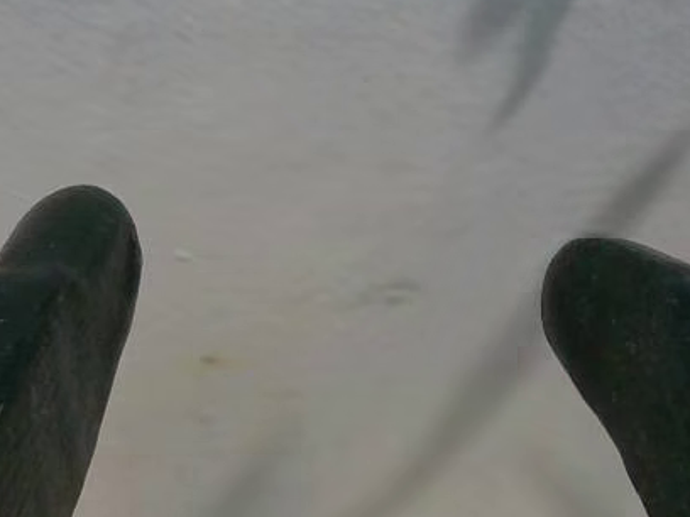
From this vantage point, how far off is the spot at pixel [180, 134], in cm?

20.0

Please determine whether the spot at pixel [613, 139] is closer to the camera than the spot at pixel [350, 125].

nope

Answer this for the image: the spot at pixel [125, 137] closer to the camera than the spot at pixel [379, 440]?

yep

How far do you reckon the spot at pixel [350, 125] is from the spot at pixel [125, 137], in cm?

7.0

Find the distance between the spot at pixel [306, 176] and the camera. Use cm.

22.5

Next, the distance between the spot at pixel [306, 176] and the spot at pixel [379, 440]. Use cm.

16.5

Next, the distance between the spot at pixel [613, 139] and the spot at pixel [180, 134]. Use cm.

15.9

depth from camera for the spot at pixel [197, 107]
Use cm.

19.6

